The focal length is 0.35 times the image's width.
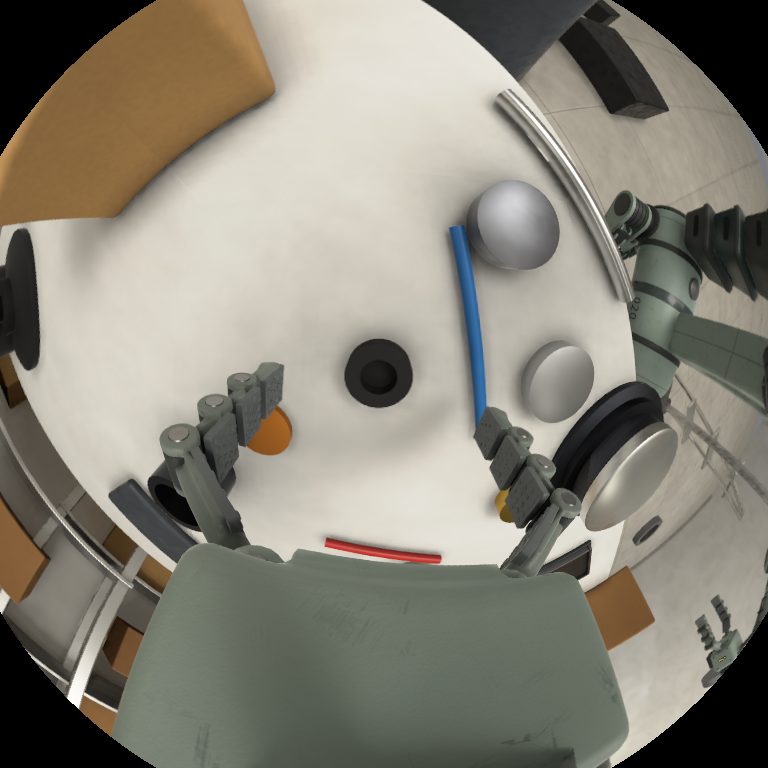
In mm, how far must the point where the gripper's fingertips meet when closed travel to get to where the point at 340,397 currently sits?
53

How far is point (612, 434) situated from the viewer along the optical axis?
180mm

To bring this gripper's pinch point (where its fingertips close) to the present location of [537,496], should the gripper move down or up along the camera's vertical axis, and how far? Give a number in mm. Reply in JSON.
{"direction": "down", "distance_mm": 33}

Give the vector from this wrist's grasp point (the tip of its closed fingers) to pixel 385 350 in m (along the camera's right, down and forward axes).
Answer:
(0.001, -0.031, 0.014)

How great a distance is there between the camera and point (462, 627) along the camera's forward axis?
2.9 cm

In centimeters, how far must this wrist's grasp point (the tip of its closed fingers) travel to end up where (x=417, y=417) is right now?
5.7

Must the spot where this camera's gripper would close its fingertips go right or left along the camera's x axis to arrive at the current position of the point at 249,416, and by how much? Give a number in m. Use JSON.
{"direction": "left", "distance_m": 0.058}

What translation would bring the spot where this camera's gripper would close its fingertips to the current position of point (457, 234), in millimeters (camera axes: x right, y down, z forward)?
(43, -99, -12)

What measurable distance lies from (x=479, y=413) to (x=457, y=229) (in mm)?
126

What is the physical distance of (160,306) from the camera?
0.16m

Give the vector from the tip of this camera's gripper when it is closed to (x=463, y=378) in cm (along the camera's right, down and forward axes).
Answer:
(5.6, -1.5, 3.6)

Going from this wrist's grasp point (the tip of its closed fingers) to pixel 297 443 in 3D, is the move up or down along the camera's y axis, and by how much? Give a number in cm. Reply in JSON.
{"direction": "down", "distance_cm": 3.8}

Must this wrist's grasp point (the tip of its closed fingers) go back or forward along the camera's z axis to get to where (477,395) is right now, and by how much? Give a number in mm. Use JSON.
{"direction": "forward", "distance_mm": 32}

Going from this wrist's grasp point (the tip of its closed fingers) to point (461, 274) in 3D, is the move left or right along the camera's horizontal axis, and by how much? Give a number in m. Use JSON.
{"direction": "right", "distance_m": 0.046}

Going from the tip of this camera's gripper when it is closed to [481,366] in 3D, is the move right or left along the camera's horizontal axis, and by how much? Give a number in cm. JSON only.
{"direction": "right", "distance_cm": 6.5}

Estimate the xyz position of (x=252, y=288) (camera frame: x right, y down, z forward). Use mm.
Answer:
(-89, -65, 159)

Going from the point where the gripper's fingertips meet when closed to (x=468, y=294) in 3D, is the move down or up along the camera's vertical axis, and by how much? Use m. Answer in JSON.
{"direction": "up", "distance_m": 0.065}

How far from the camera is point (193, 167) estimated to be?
0.12 m
